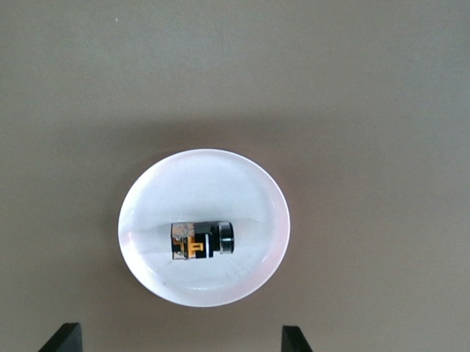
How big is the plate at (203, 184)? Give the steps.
Physical size: about 18.5 cm
Opposite edges: (118, 227), (290, 227)
Size in the image = 290 - 118 = 172 px
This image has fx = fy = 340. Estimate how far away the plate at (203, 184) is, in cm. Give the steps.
Depth = focal length * physical size / size in the image = 340 * 18.5 / 172 = 36.6 cm
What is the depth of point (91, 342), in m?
0.426
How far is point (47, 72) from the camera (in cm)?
32.2
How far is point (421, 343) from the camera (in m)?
0.464
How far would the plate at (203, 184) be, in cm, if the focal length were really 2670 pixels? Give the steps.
Depth = focal length * physical size / size in the image = 2670 * 18.5 / 172 = 287.2 cm
